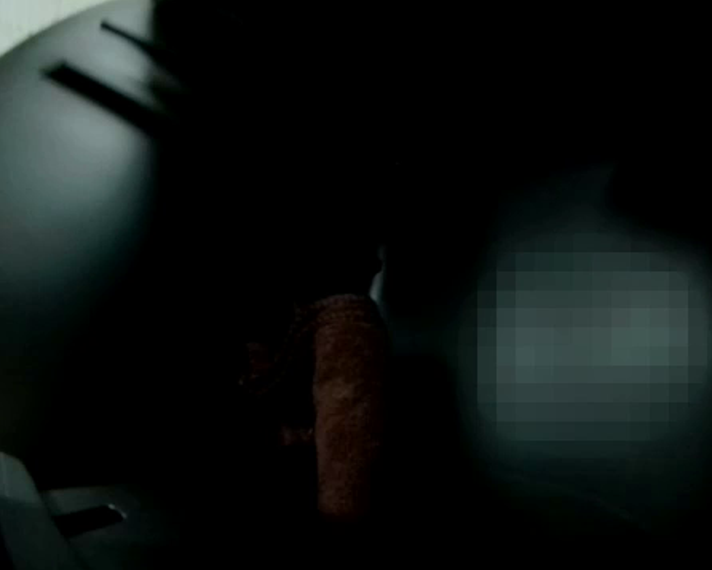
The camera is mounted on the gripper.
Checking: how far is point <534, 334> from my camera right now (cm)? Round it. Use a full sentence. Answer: From the viewpoint of this photo, point <534, 334> is 8 cm away.
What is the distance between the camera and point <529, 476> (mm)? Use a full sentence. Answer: The distance from the camera to point <529, 476> is 58 mm.
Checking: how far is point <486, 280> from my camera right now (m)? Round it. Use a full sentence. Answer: The estimated depth of point <486, 280> from the camera is 0.11 m.
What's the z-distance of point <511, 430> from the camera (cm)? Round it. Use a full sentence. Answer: The depth of point <511, 430> is 7 cm.
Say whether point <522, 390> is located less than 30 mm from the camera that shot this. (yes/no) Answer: No
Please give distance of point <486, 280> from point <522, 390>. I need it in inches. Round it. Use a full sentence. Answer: The straight-line distance between point <486, 280> and point <522, 390> is 2 in.
